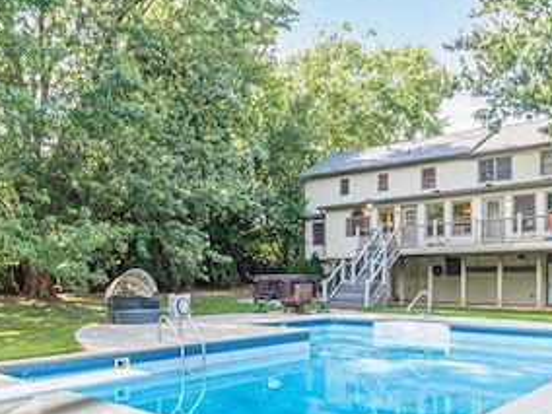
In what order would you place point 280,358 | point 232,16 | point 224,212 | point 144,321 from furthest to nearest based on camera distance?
point 224,212
point 232,16
point 144,321
point 280,358

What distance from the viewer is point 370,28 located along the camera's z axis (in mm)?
34418

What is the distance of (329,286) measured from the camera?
825 inches

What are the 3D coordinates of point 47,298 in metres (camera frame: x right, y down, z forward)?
(-8.12, 3.28, 19.15)

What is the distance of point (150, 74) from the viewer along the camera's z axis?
15760mm

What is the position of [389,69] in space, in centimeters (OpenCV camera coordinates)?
(692, -834, 3432)

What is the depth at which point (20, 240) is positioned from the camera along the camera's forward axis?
34.9 ft

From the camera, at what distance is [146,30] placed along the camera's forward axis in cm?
1499

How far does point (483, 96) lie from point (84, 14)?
12868 mm

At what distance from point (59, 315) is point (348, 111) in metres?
22.9

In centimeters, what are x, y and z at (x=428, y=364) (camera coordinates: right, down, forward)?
(300, 312, 1065)

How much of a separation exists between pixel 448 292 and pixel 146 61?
14.3 m

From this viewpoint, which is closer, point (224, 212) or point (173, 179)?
point (173, 179)

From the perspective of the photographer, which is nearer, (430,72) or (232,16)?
(232,16)

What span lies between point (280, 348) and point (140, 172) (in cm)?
672

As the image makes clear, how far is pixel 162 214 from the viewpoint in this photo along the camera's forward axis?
16566 millimetres

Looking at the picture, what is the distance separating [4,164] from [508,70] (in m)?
15.2

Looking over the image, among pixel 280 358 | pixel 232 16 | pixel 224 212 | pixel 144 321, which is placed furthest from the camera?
pixel 224 212

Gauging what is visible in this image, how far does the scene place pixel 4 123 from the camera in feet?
38.4

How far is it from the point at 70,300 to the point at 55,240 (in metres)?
10.1

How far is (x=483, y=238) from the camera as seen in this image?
19.3m

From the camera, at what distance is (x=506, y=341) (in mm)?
12787
